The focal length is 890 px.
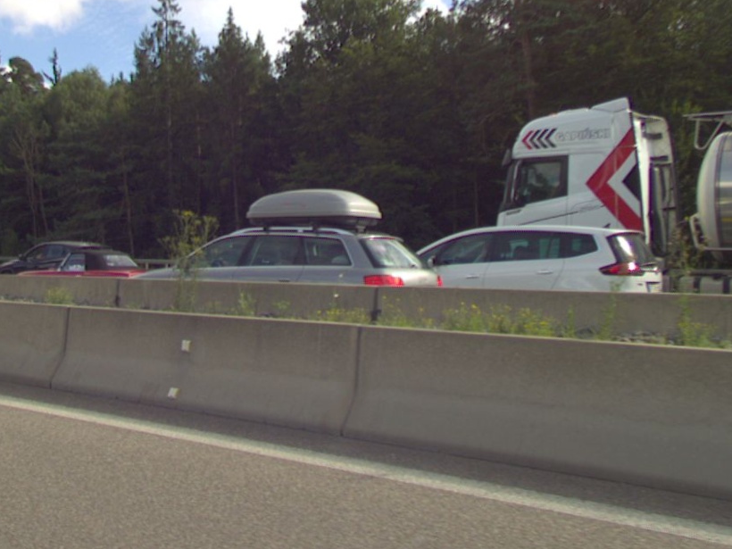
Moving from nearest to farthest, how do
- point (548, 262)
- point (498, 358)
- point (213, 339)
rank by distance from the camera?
point (498, 358), point (213, 339), point (548, 262)

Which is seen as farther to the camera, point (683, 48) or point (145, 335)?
point (683, 48)

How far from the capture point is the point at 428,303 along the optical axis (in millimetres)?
7991

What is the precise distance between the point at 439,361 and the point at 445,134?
48.3 metres

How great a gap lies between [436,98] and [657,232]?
151 ft

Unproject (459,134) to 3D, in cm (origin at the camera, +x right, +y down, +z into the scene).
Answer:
(554, -844, 5640)

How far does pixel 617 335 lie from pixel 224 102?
188 ft

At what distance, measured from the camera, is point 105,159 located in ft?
219

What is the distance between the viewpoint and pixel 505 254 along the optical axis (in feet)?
45.2

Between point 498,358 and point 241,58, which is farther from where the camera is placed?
point 241,58

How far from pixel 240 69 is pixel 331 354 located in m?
57.8

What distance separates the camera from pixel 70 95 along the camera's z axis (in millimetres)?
72519

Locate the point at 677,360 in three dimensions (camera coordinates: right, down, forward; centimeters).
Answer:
(181, 49, 576)

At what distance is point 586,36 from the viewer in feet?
164

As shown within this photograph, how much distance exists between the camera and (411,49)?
57.7 m

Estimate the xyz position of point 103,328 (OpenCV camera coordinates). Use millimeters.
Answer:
(-2562, 527, 8468)

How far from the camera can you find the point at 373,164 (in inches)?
2008

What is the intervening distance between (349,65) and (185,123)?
1845 cm

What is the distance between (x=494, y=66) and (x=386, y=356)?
155 ft

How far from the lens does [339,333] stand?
23.1 feet

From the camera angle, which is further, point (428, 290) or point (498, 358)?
point (428, 290)

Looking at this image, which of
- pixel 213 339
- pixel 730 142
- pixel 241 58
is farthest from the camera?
pixel 241 58

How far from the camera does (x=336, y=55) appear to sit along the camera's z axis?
61.7 metres
